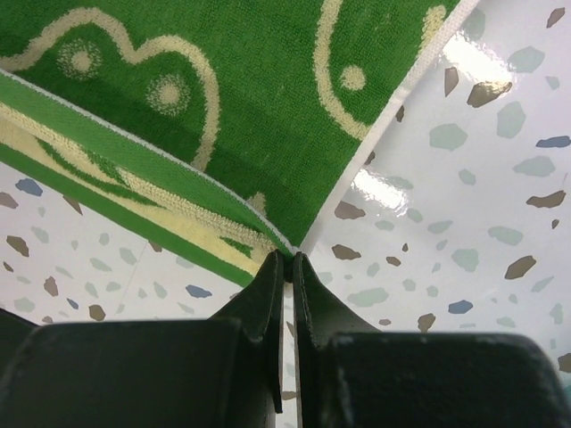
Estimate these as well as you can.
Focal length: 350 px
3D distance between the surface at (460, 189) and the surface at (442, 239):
0.034 meters
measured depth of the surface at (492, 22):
0.160 meters
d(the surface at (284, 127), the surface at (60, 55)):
0.116 meters
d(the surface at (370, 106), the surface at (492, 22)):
0.065 meters
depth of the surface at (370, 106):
0.173 meters
